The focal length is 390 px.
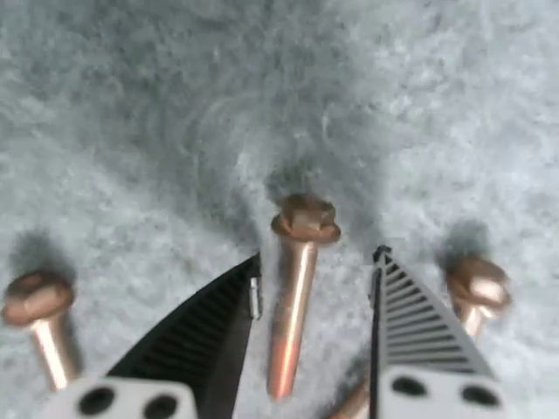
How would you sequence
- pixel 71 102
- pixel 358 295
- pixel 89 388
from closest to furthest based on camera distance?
1. pixel 89 388
2. pixel 71 102
3. pixel 358 295

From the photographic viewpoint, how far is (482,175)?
0.398ft

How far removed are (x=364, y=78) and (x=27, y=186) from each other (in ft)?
0.338

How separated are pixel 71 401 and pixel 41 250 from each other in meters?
0.064

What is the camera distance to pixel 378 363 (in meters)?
0.081

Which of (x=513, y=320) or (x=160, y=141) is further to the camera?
(x=513, y=320)

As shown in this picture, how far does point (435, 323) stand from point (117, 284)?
0.095 m

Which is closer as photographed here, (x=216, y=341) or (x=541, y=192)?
(x=216, y=341)

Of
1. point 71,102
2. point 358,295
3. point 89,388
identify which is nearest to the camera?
point 89,388

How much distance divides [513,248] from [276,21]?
0.335 feet

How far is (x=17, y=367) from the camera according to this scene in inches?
5.38

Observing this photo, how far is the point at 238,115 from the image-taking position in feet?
0.371

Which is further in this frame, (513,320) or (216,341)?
(513,320)

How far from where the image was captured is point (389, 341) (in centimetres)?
8.6

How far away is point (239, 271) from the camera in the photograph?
0.113 metres

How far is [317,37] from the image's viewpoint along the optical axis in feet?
0.354

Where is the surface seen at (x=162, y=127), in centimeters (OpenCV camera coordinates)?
(-3.4, -2.3, 11.3)

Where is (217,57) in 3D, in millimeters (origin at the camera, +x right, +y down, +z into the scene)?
(-17, -42, 108)

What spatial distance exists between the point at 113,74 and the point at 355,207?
0.079 metres

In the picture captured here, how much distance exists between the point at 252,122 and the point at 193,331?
59 mm

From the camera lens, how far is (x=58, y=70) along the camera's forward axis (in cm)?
10.8

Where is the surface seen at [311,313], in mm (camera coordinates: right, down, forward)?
(11, 35, 134)

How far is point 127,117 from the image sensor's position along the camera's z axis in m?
0.112
